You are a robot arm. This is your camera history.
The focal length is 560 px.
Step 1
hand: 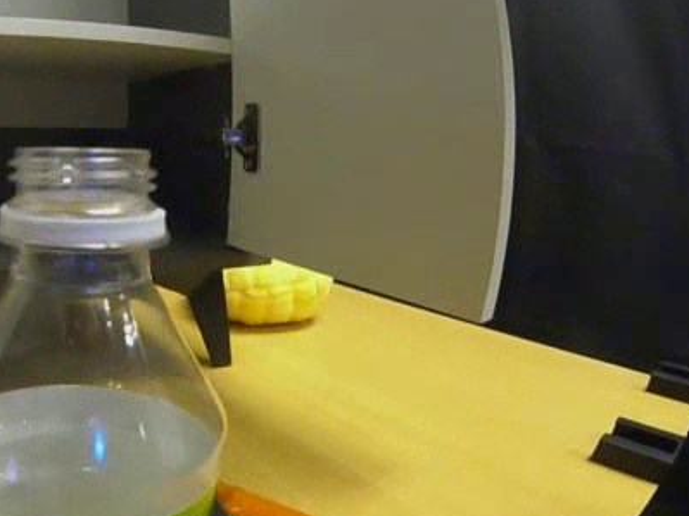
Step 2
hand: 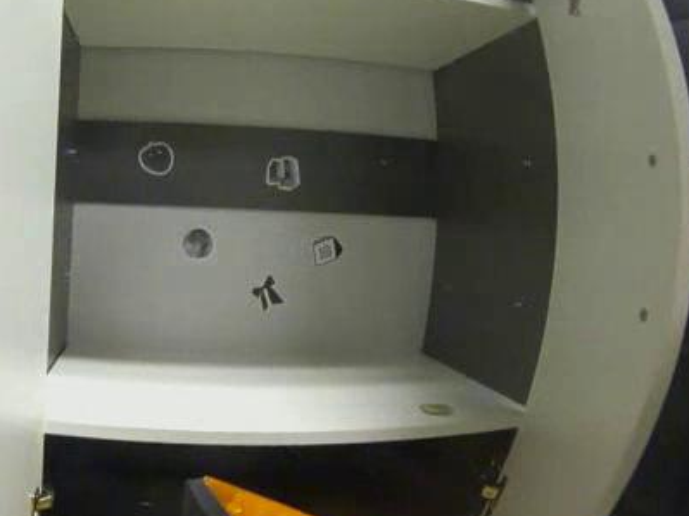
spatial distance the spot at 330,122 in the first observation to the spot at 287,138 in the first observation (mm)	48
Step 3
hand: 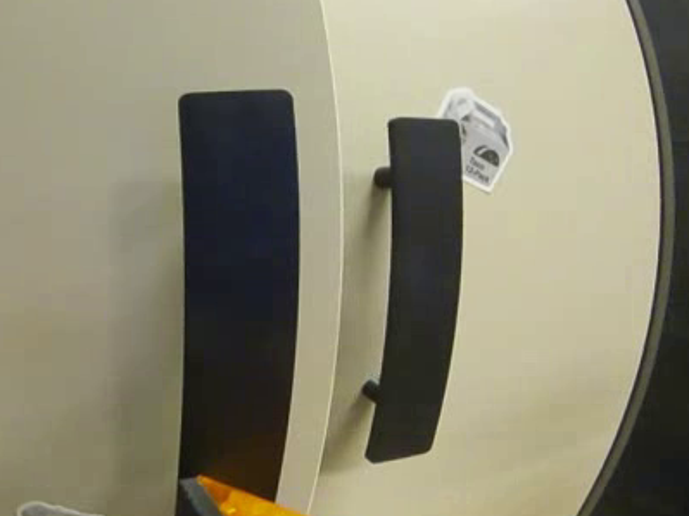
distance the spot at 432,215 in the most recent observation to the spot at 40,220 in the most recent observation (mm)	132
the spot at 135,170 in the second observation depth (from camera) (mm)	652
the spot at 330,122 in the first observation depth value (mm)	390
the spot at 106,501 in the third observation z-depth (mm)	172
